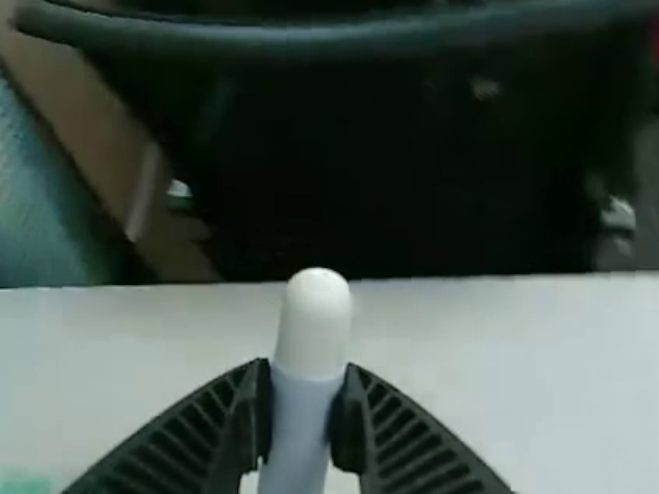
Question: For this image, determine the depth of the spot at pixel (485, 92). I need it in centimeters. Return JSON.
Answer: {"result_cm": 52.5}

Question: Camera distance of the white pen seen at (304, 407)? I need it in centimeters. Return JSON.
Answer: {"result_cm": 13.3}

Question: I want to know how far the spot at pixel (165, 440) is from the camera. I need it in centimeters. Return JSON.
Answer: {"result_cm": 10.7}

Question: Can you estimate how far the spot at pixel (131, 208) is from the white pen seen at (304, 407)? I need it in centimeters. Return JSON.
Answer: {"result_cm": 123.5}

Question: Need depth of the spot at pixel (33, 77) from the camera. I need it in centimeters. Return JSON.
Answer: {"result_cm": 110.6}

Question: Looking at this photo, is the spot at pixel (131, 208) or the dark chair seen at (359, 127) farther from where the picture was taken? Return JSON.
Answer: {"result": "spot at pixel (131, 208)"}

